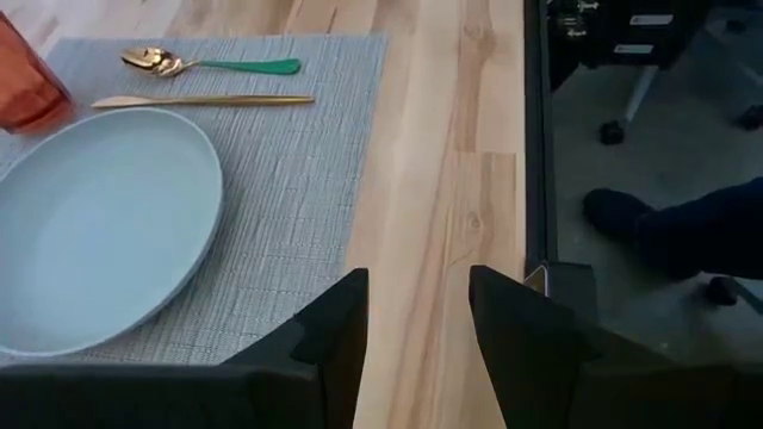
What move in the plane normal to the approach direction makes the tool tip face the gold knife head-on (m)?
left by 0.121 m and up by 0.037 m
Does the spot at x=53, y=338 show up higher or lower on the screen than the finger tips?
lower
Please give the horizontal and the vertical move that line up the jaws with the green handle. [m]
left by 0.104 m and up by 0.066 m
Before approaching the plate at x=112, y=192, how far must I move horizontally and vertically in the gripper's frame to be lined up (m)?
left by 0.229 m and down by 0.030 m
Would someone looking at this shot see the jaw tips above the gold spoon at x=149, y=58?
no
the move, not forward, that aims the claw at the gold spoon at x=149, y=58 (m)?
left by 0.235 m and up by 0.074 m
